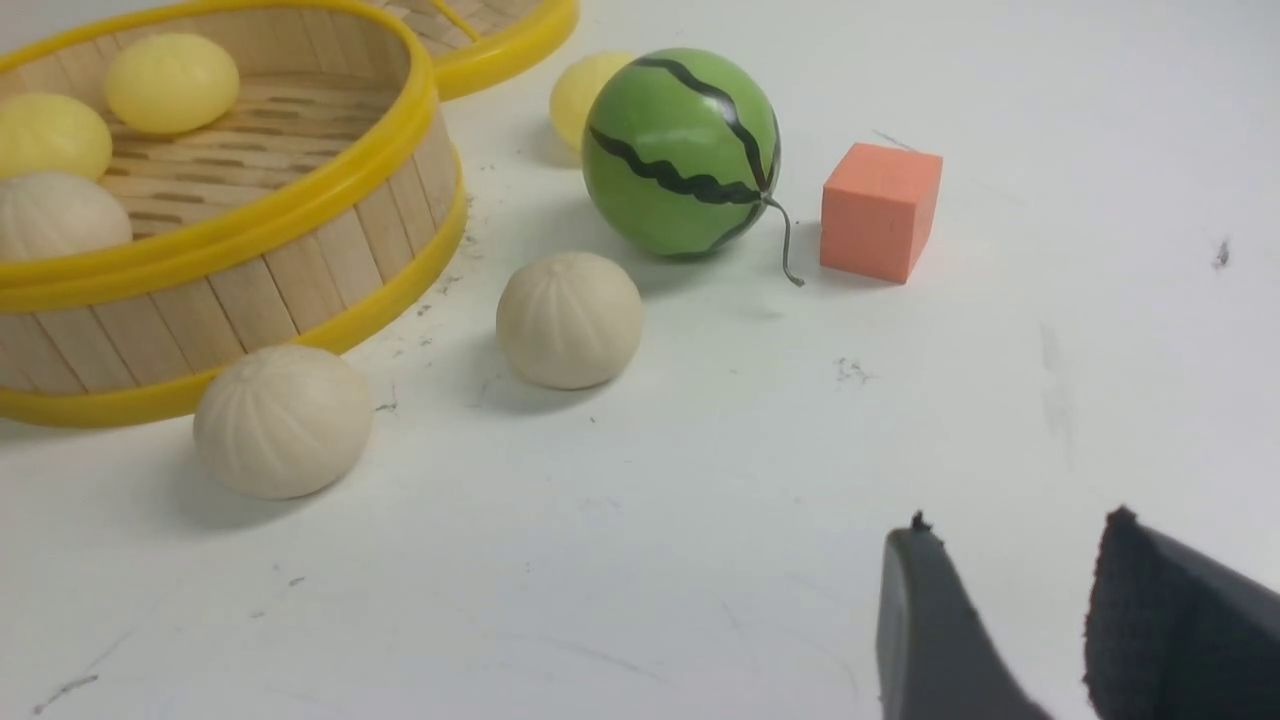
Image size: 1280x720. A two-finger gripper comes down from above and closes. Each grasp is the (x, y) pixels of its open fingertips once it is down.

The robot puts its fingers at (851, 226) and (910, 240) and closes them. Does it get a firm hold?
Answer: No

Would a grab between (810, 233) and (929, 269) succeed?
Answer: Yes

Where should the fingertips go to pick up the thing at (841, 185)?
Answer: [[810, 218], [955, 249]]

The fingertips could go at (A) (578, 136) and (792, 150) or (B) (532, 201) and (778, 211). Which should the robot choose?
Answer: A

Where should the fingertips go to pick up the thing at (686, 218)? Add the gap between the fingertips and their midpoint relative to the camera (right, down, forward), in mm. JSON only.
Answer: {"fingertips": [[563, 149], [800, 149]], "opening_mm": 89, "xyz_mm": [7, -84, 337]}

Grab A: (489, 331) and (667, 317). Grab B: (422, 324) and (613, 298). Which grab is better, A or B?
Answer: A

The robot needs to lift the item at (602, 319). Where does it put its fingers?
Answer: [[473, 354], [672, 326]]

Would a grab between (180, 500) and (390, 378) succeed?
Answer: Yes

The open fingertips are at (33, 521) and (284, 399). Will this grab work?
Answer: No

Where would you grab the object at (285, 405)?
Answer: [[177, 507], [412, 394]]

